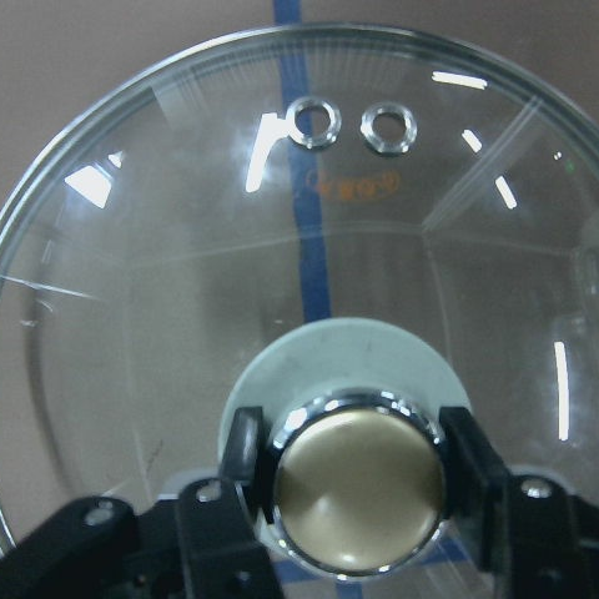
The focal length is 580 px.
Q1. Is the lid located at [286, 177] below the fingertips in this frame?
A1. No.

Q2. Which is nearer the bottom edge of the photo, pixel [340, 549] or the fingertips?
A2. Pixel [340, 549] is closer to the bottom edge than the fingertips.

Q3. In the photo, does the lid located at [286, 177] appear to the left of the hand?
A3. Yes.

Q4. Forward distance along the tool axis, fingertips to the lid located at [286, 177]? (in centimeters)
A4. Something like 5.7 centimeters.

